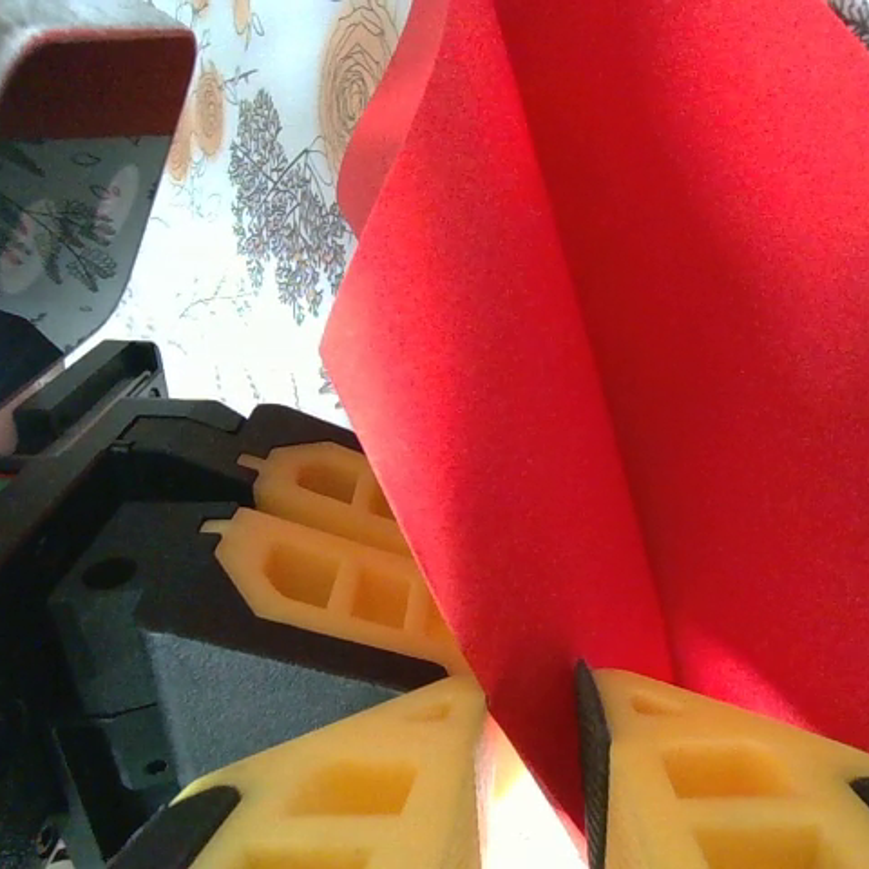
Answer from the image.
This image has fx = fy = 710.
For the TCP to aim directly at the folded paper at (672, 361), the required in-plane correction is 1.9cm right and 3.9cm up.
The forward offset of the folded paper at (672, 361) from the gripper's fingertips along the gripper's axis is 2.4cm.
